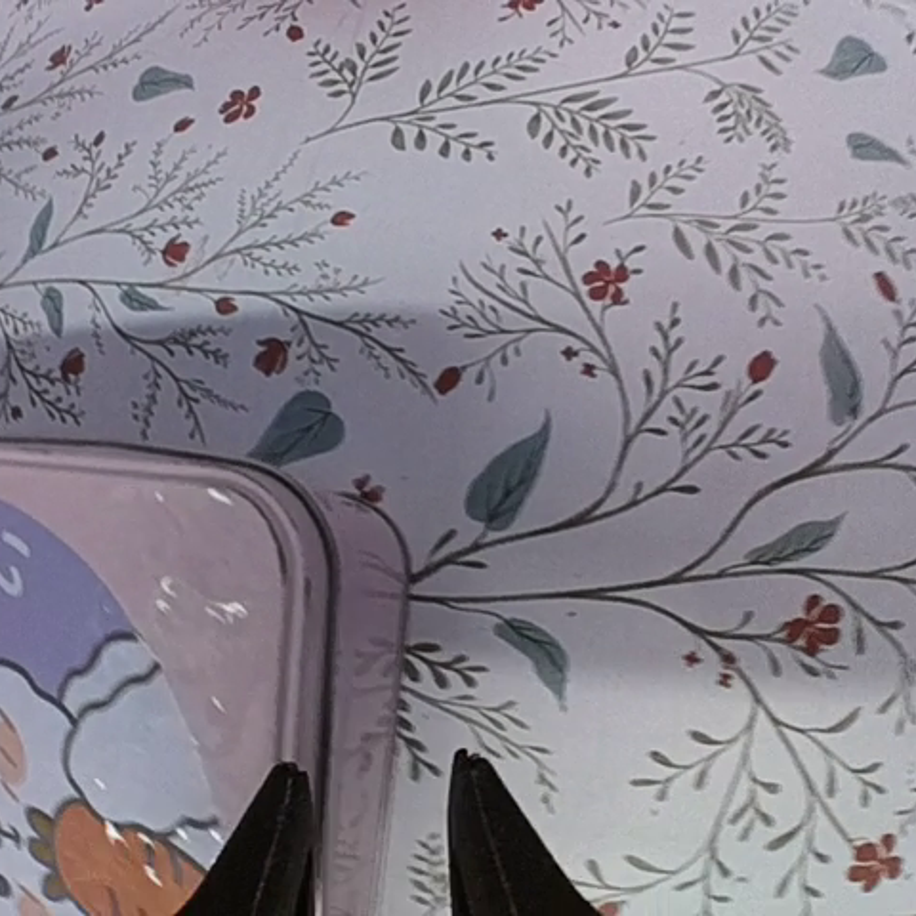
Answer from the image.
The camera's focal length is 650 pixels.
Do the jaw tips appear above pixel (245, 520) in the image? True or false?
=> false
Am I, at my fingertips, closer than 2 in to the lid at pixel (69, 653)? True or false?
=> false
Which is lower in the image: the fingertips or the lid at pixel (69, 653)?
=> the fingertips
